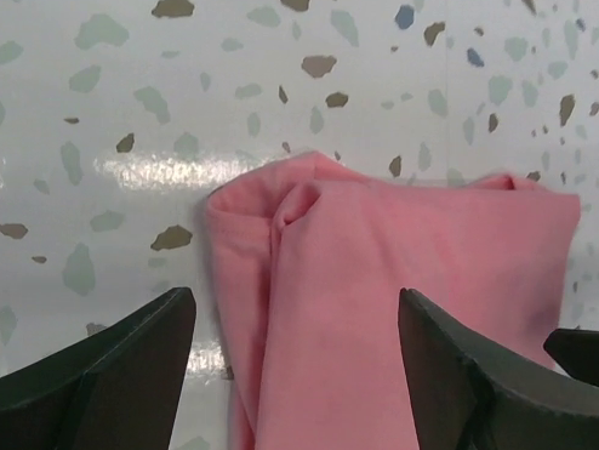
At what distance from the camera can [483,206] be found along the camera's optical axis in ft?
0.922

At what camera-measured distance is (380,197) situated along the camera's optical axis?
24.5 centimetres

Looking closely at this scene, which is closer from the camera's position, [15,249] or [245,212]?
[15,249]

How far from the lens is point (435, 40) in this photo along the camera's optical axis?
0.279 metres

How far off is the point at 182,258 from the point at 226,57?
0.326 ft

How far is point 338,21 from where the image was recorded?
253 millimetres

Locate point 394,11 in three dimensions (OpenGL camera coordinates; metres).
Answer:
(0.055, 0.123, -0.267)

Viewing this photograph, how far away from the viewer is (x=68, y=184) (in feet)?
0.676

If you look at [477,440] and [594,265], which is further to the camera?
[594,265]

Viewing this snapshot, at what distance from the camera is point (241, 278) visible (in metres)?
0.229

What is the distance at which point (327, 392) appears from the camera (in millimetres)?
238

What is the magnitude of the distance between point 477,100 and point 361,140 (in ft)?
0.297

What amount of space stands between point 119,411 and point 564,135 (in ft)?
1.122

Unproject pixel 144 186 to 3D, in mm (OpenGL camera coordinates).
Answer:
(-70, 18, -218)

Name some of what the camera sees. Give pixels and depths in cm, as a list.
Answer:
- pink cloth [386, 324]: 24.9 cm

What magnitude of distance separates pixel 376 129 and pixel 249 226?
95 mm

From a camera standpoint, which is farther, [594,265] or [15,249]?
[594,265]

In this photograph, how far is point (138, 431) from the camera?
0.335 feet
